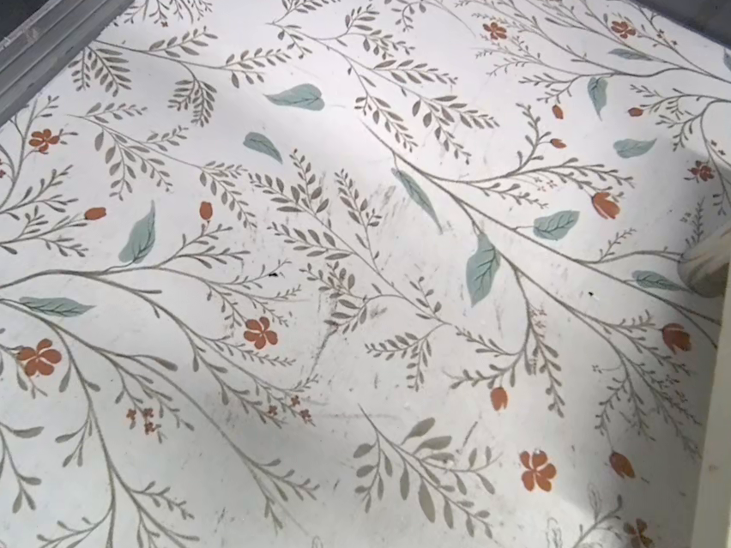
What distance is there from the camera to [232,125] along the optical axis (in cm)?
29.7

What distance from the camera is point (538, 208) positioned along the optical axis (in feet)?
1.06

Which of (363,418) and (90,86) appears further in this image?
(90,86)

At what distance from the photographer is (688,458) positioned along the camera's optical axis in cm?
27.3

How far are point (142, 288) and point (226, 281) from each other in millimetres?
36

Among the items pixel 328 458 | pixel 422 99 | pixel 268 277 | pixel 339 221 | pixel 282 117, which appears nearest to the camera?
pixel 328 458

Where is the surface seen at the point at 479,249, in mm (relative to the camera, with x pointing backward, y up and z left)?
(-299, 10, -53)

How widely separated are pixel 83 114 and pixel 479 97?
8.57 inches

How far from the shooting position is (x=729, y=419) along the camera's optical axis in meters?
0.21

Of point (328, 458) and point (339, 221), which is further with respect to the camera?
point (339, 221)

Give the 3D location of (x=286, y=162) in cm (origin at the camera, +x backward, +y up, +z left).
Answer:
(-29.4, 5.2, 4.2)

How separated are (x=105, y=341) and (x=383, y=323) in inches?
4.75

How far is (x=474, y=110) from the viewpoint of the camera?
0.35m

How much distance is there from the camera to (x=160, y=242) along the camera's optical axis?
254 mm

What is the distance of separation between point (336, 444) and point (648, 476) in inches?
5.33

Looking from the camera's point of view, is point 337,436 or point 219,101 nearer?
point 337,436

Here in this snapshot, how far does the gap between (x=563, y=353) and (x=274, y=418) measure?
13.8 cm

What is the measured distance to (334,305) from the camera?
0.26 metres

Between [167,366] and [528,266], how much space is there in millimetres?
180

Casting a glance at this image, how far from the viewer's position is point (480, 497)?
23.8cm

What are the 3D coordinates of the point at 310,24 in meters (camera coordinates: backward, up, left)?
(-0.347, 0.136, 0.035)

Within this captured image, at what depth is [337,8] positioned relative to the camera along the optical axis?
0.36 m

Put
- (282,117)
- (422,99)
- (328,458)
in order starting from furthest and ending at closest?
(422,99) > (282,117) > (328,458)
